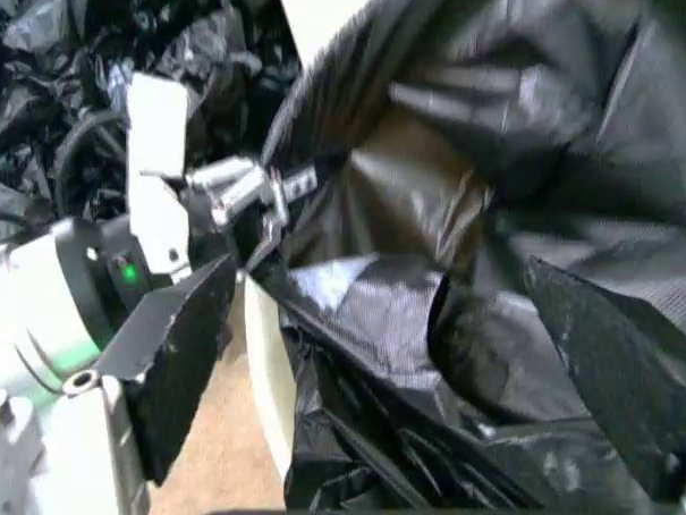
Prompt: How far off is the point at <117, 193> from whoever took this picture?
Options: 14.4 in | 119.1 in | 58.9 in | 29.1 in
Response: 29.1 in

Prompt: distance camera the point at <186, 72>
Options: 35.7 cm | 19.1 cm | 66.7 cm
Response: 66.7 cm

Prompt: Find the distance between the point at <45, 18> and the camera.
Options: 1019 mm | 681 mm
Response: 681 mm

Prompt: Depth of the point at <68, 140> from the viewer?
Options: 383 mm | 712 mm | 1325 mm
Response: 712 mm

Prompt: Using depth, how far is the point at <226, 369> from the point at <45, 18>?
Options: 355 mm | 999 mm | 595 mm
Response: 595 mm

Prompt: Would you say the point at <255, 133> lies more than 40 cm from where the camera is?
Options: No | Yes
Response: Yes

